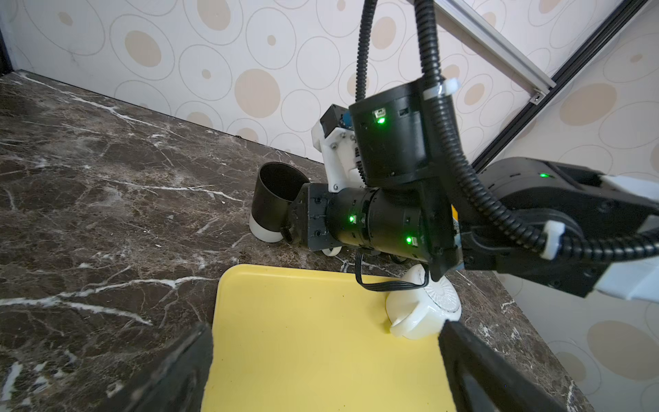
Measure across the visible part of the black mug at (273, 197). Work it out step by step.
Actual size ≈ 12.3 cm
Edges: (255, 235), (289, 165)
Size in pixels = sqrt((289 - 255)^2 + (235 - 165)^2) = 78 px
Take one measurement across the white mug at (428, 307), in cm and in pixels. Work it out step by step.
Actual size ≈ 11.2 cm
Edges: (389, 320), (459, 298)
Size in pixels = sqrt((459 - 389)^2 + (320 - 298)^2) = 73 px
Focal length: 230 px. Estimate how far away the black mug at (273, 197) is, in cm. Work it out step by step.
Depth = focal length * actual size / size in pixels = 230 * 12.3 / 78 = 36.3 cm
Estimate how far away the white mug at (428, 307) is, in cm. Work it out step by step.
Depth = focal length * actual size / size in pixels = 230 * 11.2 / 73 = 35.3 cm
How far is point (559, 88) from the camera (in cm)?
66.3
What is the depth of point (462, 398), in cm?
8.1
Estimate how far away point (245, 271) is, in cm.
32.9
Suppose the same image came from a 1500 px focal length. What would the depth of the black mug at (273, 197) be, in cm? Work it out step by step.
Depth = focal length * actual size / size in pixels = 1500 * 12.3 / 78 = 236.5 cm
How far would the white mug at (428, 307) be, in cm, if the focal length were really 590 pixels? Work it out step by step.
Depth = focal length * actual size / size in pixels = 590 * 11.2 / 73 = 90.5 cm
